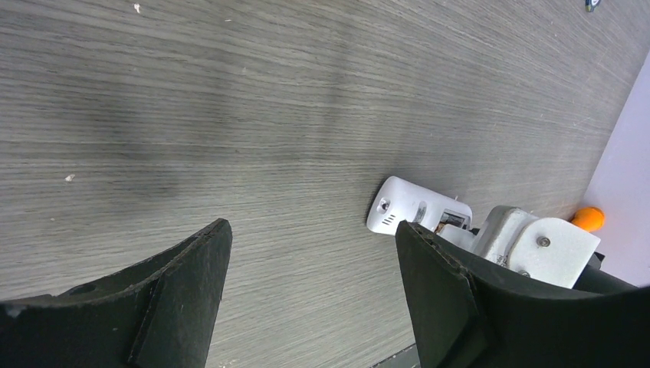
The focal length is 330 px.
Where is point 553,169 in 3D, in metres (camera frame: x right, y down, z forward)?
(0.344, -0.023, 0.495)

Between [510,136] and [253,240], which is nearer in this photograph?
[253,240]

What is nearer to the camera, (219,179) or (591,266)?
(219,179)

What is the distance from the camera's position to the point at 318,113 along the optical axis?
19.7cm

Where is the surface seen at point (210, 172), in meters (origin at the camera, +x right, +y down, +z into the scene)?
(-0.058, -0.006, 0.168)

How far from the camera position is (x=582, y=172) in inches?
23.76

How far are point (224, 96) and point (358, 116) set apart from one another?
9.1 cm

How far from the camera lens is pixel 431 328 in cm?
10.5

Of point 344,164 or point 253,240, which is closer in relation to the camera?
point 253,240

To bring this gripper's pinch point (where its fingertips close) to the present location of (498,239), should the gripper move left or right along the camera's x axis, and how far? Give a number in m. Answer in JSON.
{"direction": "right", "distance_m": 0.093}

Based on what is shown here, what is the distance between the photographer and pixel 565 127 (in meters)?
0.464

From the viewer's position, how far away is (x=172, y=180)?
158mm

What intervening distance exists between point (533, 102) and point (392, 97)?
0.239 meters

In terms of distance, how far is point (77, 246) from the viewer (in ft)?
0.469

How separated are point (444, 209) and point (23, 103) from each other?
27.7 centimetres

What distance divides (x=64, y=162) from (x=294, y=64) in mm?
114

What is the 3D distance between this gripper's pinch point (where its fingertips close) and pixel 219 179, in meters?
0.061

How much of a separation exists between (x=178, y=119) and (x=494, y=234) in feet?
0.547

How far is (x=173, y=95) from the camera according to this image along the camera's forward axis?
0.146m

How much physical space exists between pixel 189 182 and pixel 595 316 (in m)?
0.159

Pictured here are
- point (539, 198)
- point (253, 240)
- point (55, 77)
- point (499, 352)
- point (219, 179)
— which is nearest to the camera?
point (499, 352)

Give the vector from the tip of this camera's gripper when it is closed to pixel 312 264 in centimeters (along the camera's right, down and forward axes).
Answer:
(-0.6, 4.0, 9.0)

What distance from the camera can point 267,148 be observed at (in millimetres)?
184

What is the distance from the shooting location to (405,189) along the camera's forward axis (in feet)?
0.821

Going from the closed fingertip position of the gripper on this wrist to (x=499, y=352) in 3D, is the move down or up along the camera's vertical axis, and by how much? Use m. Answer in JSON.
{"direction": "down", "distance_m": 0.016}

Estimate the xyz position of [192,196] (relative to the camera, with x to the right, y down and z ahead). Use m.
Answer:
(-0.067, 0.006, 0.167)

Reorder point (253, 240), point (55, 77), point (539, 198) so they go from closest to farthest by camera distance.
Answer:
point (55, 77), point (253, 240), point (539, 198)
